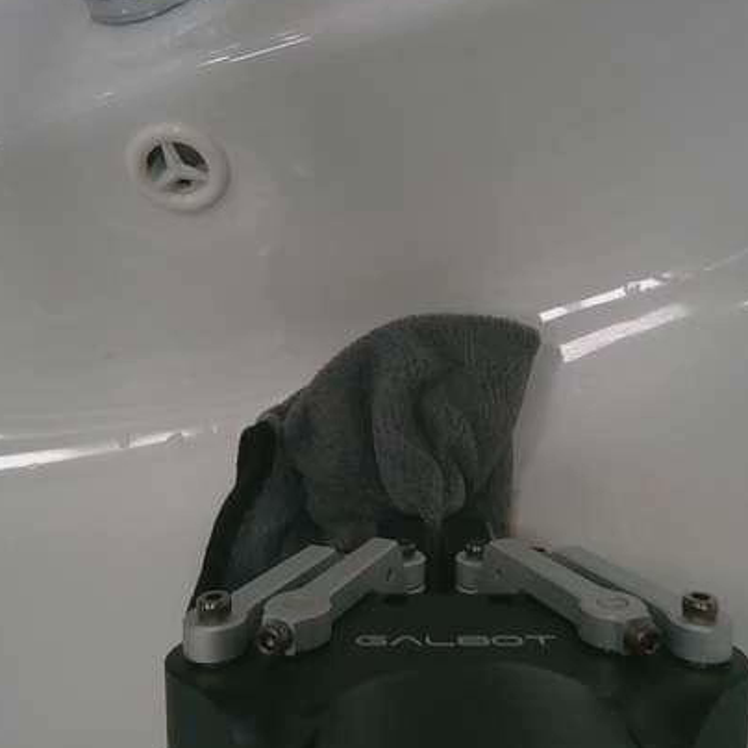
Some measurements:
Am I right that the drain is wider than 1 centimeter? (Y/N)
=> Y
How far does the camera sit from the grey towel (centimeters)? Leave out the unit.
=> 18.4
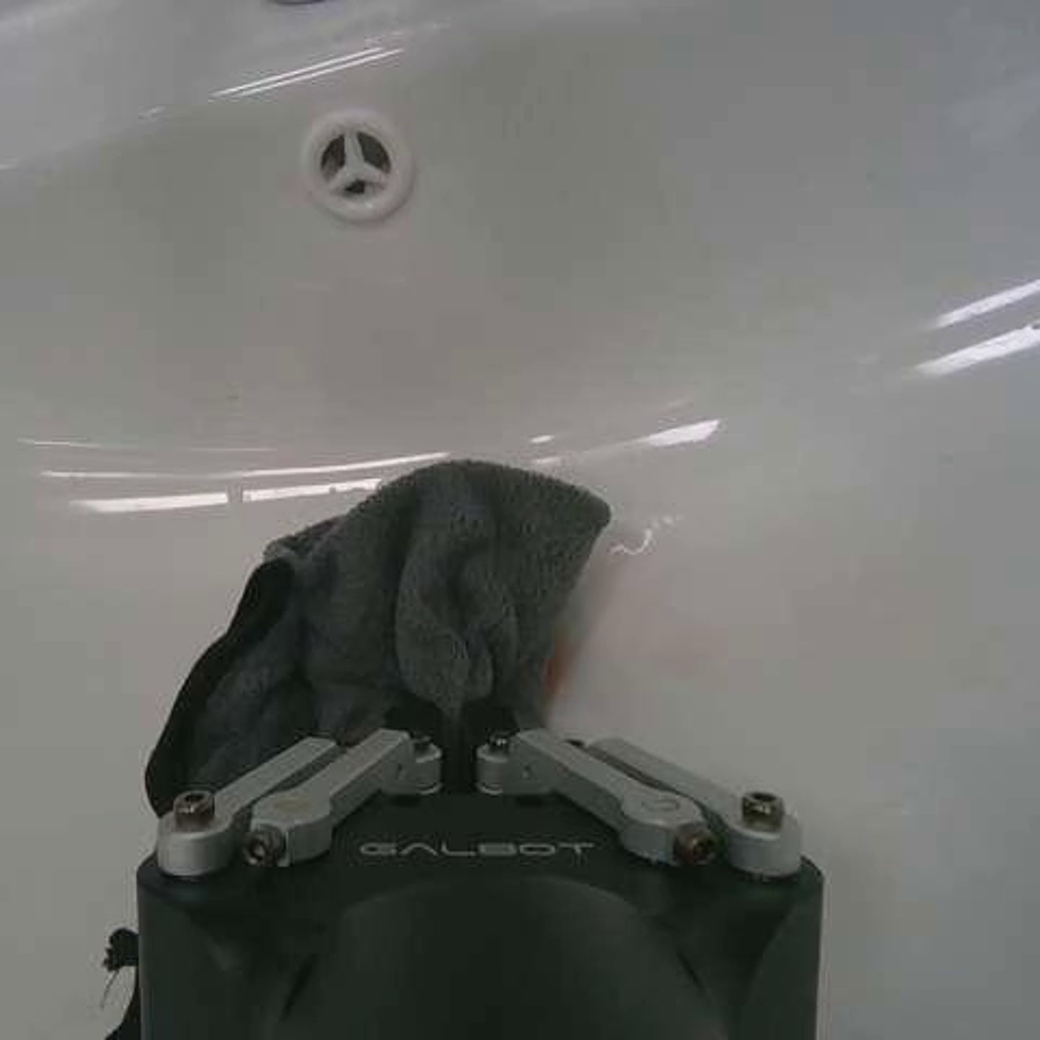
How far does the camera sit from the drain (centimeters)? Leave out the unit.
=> 20.8
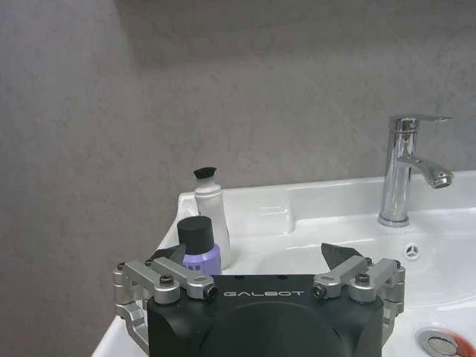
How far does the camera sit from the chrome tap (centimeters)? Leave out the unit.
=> 45.8
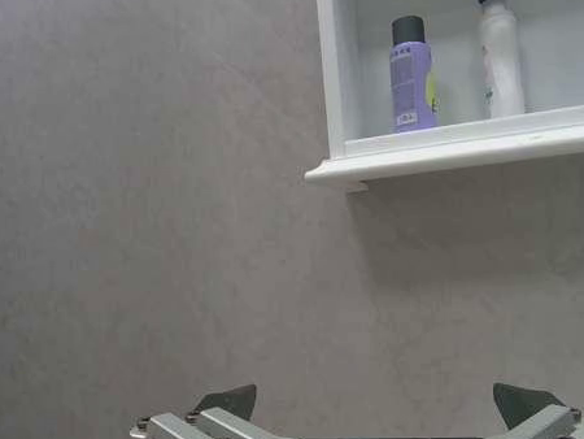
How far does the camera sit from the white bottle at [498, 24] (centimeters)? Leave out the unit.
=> 51.8
